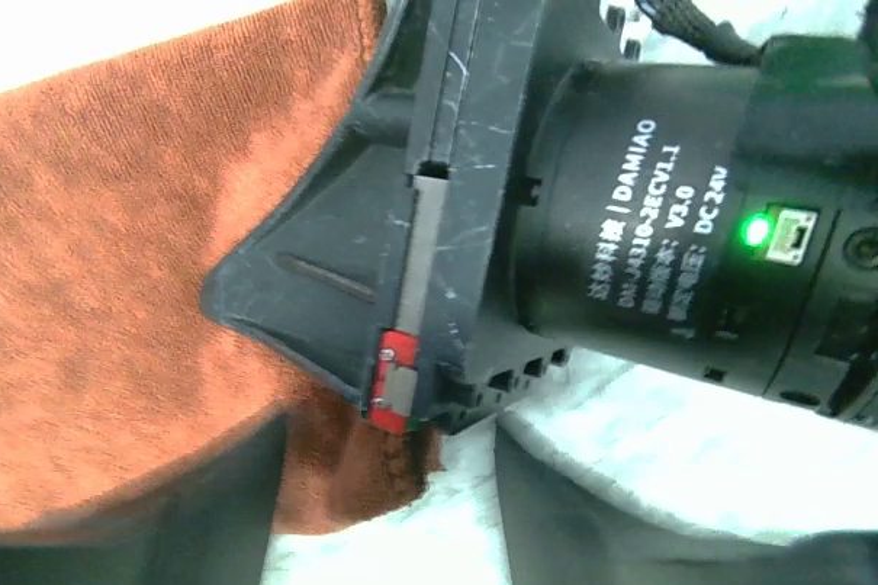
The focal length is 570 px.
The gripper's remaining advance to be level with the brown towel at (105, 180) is 6.6 cm.
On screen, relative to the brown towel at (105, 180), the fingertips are lower.
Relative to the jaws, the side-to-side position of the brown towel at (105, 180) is 8.8 cm to the left.
